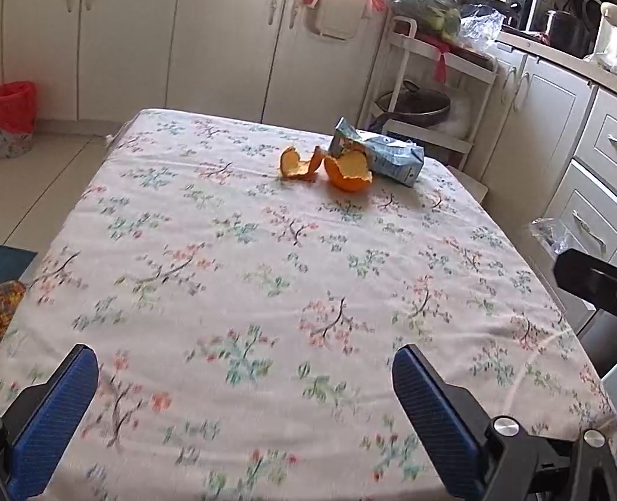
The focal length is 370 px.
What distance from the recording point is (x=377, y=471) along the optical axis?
0.563 ft

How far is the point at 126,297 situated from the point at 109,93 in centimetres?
127.5

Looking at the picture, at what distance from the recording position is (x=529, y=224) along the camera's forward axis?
0.876 m

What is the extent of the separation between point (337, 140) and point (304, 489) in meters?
0.406

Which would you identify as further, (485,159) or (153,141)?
(485,159)

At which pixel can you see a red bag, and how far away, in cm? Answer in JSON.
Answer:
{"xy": [6, 118], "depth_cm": 89.4}

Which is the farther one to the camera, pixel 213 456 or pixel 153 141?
pixel 153 141

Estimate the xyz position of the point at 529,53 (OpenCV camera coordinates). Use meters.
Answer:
(0.754, -0.618, 0.913)

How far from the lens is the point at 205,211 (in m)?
0.319

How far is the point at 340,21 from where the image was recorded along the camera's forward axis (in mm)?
1041

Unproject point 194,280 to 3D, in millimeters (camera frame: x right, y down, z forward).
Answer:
(-79, 21, 248)

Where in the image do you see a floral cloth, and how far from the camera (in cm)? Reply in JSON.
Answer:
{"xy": [246, 287], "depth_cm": 25.9}

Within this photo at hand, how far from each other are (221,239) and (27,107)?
4.059 feet

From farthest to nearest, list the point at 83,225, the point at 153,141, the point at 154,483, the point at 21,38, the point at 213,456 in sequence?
the point at 21,38, the point at 153,141, the point at 83,225, the point at 213,456, the point at 154,483

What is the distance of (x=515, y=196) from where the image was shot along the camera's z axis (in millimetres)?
1023

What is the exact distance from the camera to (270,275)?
277 millimetres

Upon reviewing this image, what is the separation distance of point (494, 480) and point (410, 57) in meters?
1.264

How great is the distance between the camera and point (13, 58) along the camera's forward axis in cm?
92.3

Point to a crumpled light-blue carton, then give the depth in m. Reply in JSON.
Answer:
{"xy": [386, 152], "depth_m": 0.473}

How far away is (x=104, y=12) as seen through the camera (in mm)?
941
